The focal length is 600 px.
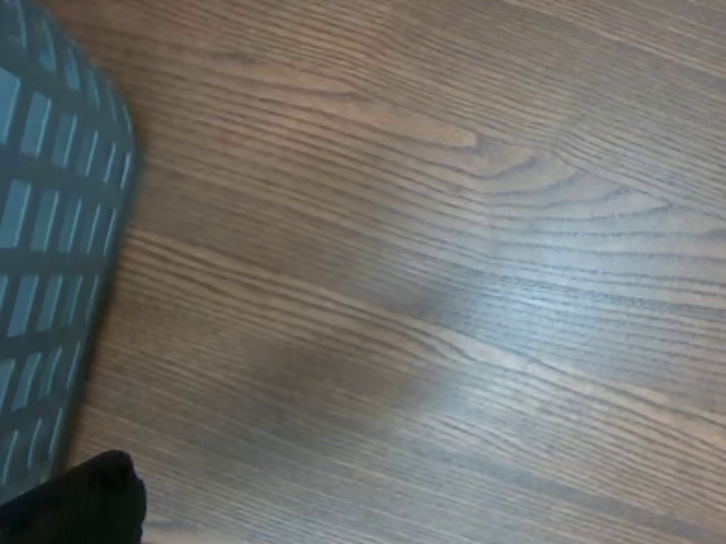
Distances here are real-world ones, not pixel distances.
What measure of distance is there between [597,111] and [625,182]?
0.160 ft

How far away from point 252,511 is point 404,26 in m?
0.32

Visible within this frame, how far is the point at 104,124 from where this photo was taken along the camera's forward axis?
1.004ft

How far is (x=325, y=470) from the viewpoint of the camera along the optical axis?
1.227ft

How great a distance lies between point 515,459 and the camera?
14.41 inches

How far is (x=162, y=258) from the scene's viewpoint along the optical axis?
38.5cm

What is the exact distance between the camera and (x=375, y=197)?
37.7cm

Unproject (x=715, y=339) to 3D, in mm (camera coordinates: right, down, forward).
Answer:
(227, 44, 360)

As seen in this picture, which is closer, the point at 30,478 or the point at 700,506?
the point at 30,478

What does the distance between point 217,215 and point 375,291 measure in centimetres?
10.7

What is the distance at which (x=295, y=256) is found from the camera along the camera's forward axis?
1.245 ft

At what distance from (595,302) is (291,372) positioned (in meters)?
0.20

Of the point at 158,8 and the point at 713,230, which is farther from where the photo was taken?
the point at 158,8

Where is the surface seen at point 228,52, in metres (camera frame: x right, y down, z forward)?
(-0.081, -0.136, 0.387)

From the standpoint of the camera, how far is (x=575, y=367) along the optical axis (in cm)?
36.5

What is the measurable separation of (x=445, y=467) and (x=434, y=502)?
0.90 inches

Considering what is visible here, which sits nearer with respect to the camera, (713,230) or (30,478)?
(30,478)

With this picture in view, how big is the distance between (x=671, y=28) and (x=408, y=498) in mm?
346

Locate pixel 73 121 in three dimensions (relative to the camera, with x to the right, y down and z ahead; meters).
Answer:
(-0.121, -0.064, 0.273)

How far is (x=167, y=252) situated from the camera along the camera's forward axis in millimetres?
385

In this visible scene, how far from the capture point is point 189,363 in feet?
1.25
